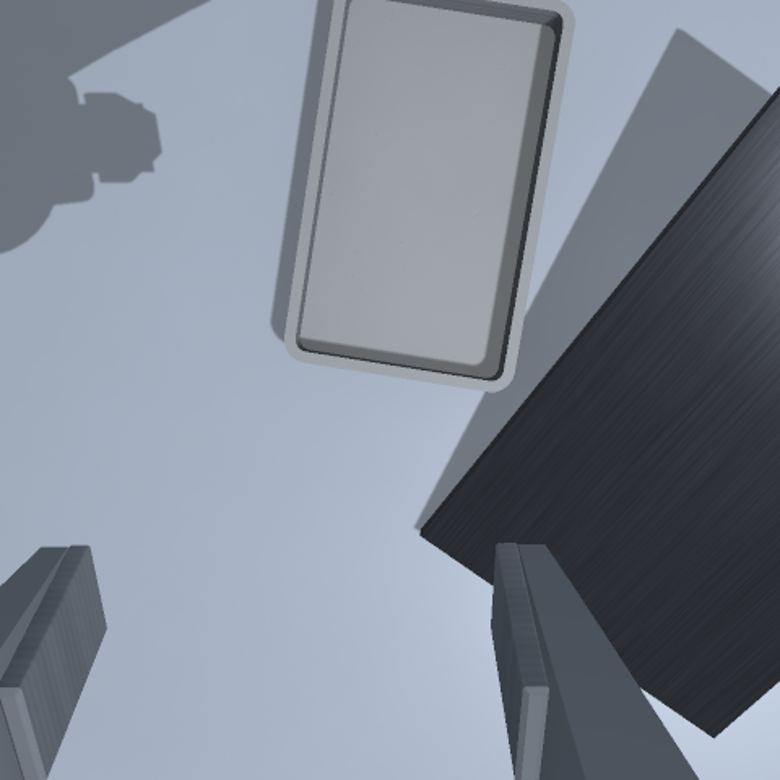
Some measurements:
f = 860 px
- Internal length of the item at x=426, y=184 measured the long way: 5.6 inches
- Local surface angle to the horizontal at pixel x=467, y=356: 0 deg
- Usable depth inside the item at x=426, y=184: 0.6 inches
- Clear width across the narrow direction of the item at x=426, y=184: 3.2 inches
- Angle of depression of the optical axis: 85 deg
